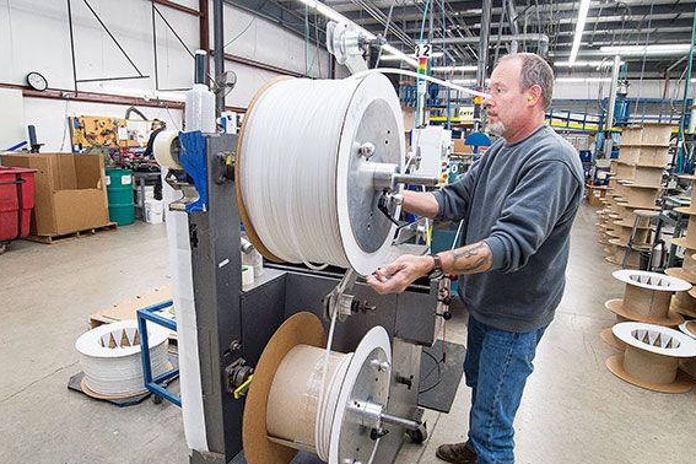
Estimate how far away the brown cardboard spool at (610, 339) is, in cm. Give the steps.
Endpoints: (604, 328), (617, 349)
Real size ≈ 17.7 cm
Apparent size = √((617 − 604)² + (349 − 328)²) = 25 px
Focal length ≈ 480 px
Depth = focal length × real size ÷ apparent size = 480 × 17.7 ÷ 25 = 339.8 cm
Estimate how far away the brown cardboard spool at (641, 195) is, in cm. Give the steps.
Endpoints: (627, 196), (658, 196)
Real size ≈ 35.4 cm
Apparent size = 658 − 627 = 31 px
Depth = focal length × real size ÷ apparent size = 480 × 35.4 ÷ 31 = 548.1 cm
